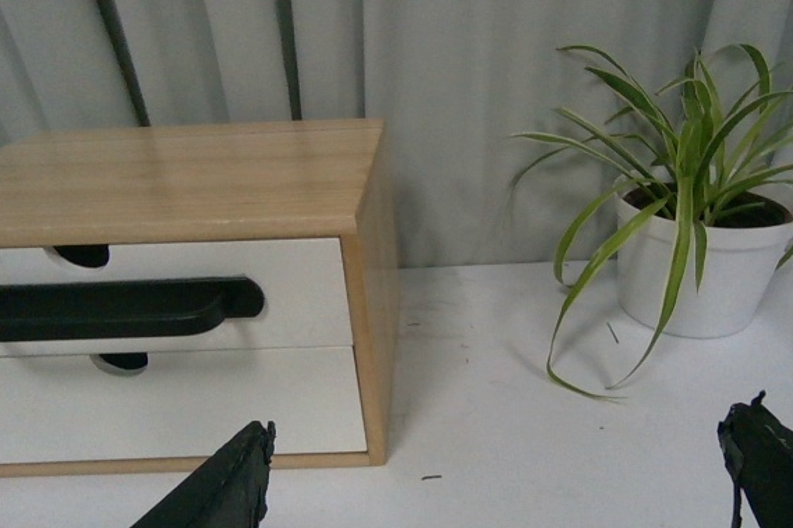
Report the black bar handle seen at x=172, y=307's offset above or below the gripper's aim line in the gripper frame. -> Down 9.8 centimeters
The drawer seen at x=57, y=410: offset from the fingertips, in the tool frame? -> Left 27.7 centimeters / down 19.9 centimeters / forward 22.7 centimeters
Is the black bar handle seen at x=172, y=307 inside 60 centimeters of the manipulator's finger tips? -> Yes
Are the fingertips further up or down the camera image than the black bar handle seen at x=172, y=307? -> Down
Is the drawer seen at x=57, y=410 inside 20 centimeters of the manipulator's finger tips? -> No
